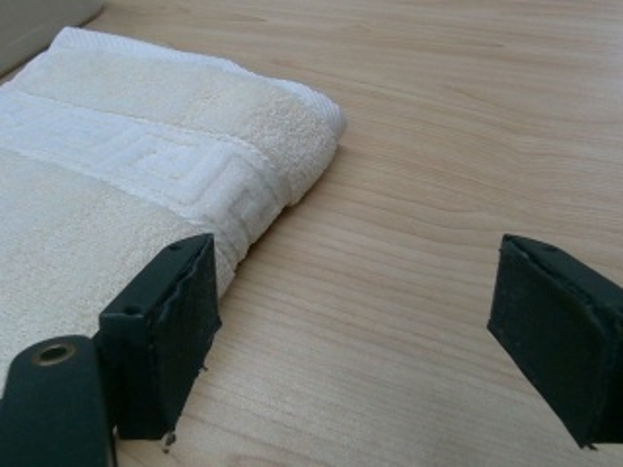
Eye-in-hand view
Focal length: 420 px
### What's the camera depth reading for the point at <497, 218> in inches?
About 7.2 inches

### Can you see the folded towel? Yes or no?
Yes

